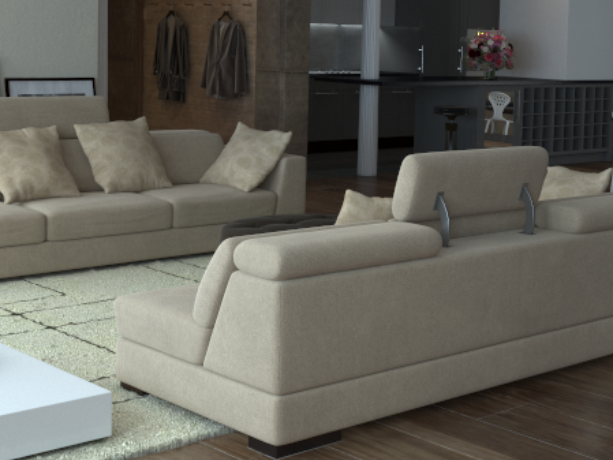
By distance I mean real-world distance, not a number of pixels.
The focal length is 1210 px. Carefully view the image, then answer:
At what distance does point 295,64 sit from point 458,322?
20.4 ft

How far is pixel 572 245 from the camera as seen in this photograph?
4.88m

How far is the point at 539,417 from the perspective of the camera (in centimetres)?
448

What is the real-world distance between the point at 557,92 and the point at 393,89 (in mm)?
2182

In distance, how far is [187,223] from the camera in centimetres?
726

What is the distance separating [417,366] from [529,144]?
8649mm

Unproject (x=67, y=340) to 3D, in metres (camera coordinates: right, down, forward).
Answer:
(-1.03, 0.47, 5.43)

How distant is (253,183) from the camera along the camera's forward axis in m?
7.59

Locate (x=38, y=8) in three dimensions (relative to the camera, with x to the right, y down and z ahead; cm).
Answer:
(-192, -160, 887)

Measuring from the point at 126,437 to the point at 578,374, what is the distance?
1915 mm

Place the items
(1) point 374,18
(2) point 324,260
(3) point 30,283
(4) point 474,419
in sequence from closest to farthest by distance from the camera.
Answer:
1. (2) point 324,260
2. (4) point 474,419
3. (3) point 30,283
4. (1) point 374,18

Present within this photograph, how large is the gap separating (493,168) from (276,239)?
111 centimetres

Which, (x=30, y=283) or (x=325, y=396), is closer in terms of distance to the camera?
(x=325, y=396)

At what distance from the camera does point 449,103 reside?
12.3 metres

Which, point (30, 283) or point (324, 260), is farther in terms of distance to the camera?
point (30, 283)

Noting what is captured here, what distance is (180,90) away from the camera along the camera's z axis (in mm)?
11683

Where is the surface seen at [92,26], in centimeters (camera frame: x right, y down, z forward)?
(-159, -152, 915)

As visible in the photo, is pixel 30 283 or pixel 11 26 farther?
pixel 11 26

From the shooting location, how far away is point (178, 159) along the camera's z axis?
7836 millimetres

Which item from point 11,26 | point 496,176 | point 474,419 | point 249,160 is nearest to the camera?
point 474,419

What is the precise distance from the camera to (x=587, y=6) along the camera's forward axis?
12.9 meters

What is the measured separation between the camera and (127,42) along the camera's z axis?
12.2 m

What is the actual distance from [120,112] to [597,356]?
816 centimetres
